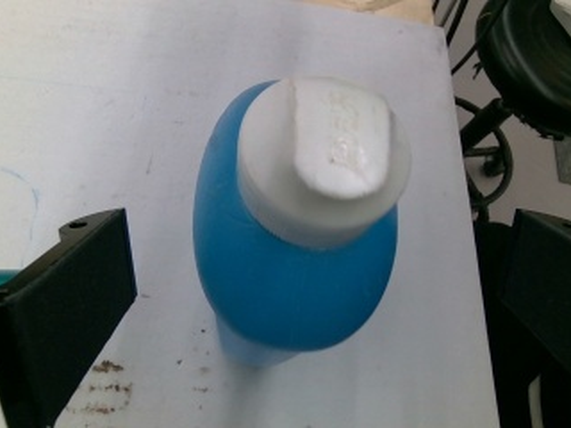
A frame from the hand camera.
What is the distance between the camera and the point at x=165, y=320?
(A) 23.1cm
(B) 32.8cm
(A)
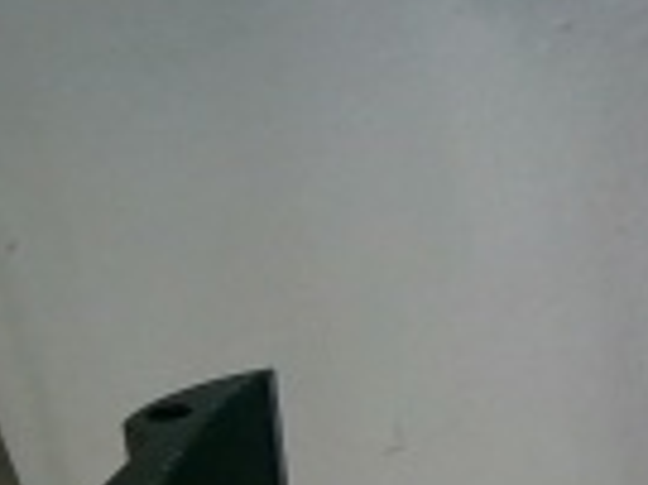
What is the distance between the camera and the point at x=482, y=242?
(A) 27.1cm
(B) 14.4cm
(A)
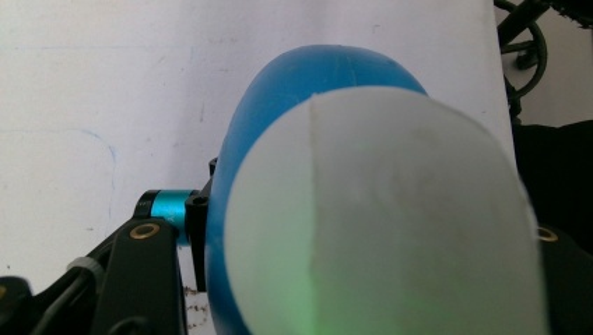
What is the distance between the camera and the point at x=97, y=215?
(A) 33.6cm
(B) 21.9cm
(B)
